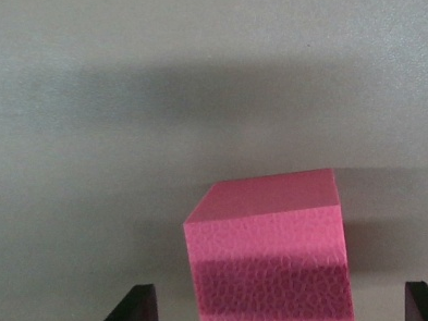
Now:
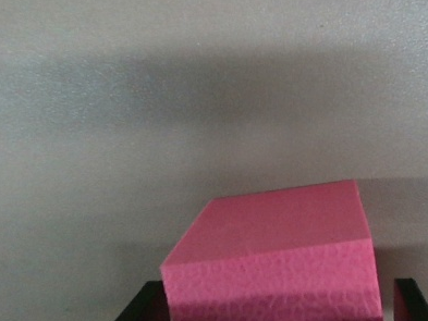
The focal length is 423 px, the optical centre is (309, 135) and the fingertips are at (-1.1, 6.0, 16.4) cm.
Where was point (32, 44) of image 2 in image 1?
[73, 52]
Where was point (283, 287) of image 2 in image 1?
[274, 241]
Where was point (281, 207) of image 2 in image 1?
[273, 186]
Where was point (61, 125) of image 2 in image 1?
[94, 119]
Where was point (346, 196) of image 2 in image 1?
[324, 179]
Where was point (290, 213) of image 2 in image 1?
[280, 191]
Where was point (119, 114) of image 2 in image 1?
[142, 111]
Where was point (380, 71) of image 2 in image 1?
[354, 82]
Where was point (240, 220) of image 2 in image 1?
[241, 194]
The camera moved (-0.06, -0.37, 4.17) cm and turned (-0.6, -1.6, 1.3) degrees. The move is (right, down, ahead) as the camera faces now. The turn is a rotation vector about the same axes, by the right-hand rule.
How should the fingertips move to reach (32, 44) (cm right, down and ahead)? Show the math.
In image 1: (73, 52)
Lens distortion: small
With the camera's turn undone = (73, 52) rotated by (0.6, 1.6, -1.3) degrees = (86, 54)
Shift in x = 86 − 32 = 54 px
Pixels from centre = 86 − 309 = -223 px
Depth = (focal length × move right − pixels from centre × move ahead) / shift = (423 × (-0.06) − (-223) × 4.17) / 54 = (-25.38 − (-929.91)) / 54 = 904.53 / 54 = 16.8 cm
Right of the camera ≈ -11.2 cm
Down from the camera ≈ -3.7 cm
From the fingertips = (right, down, depth) − fingertips = (-11.2, -3.7, 16.8) − (-1.1, 6.0, 16.4) = (-10.1, -9.7, 0.4) cm
Between the fingers? no
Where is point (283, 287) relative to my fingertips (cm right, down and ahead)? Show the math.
In image 1: (274, 241)
Lens distortion: small
With the camera's turn undone = (274, 241) rotated by (0.6, 1.6, -1.3) degrees = (288, 237)
Shift in y = 237 − 287 = -50 px
Pixels from centre = 237 − 135 = 102 px
Depth = (focal length × move down − pixels from centre × move ahead) / shift = (423 × (-0.37) − 102 × 4.17) / (-50) = (-156.51 − 425.34) / (-50) = -581.85 / (-50) = 11.6 cm
Right of the camera = (x − centre x) × depth / focal length = (283 − 309) × 11.6 / 423 = -0.7 cm
Down from the camera = (y − centre y) × depth / focal length = (287 − 135) × 11.6 / 423 = 4.2 cm
From the fingertips = (right, down, depth) − fingertips = (-0.7, 4.2, 11.6) − (-1.1, 6.0, 16.4) = (0.4, -1.8, -4.8) cm
Between the fingers? no
